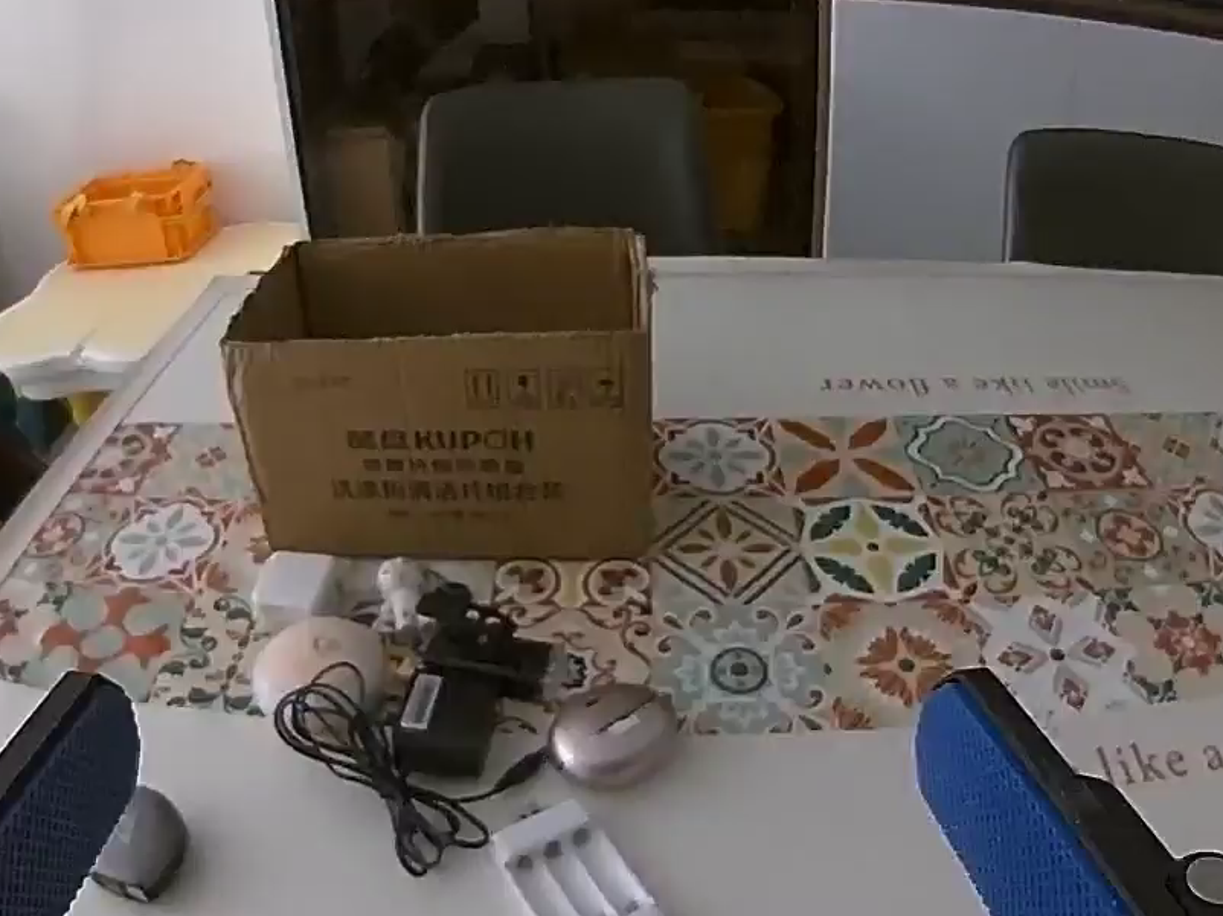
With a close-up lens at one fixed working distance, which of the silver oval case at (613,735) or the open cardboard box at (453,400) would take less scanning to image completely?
the silver oval case

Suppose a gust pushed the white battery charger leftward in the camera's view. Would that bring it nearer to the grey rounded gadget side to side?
yes

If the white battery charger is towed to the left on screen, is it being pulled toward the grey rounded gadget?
yes

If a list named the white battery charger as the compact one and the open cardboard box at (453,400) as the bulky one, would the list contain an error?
no

